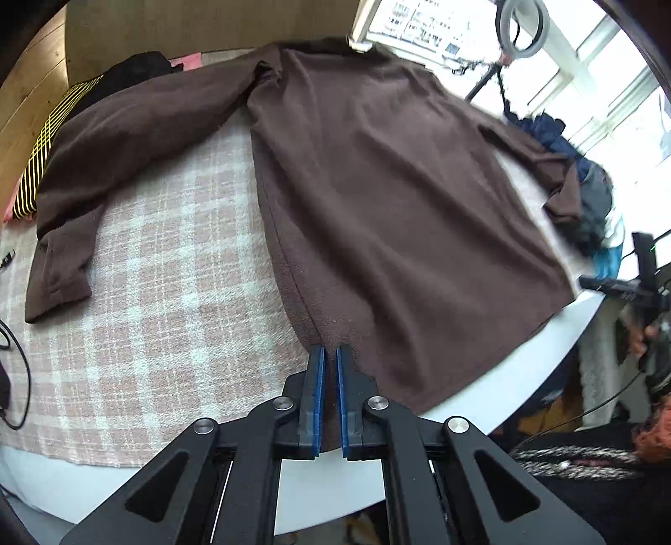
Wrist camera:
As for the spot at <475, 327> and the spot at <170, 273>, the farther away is the spot at <475, 327>.
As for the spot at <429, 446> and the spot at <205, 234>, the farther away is the spot at <205, 234>.
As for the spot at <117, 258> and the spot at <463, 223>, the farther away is the spot at <463, 223>.
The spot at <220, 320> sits 17.4 cm from the camera.
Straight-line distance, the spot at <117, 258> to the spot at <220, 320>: 11.1 cm.
